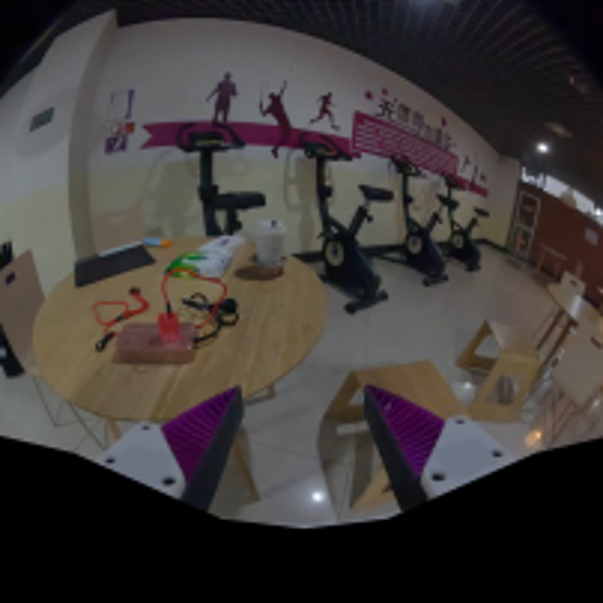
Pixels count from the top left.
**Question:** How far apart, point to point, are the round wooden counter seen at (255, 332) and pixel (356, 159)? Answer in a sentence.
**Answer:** The Euclidean distance from the round wooden counter seen at (255, 332) to pixel (356, 159) measures 2.84 m.

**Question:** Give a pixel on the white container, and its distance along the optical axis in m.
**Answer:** (261, 246), 0.73 m

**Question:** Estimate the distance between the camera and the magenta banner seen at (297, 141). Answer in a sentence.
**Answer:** From the lens, the magenta banner seen at (297, 141) is about 2.25 m away.

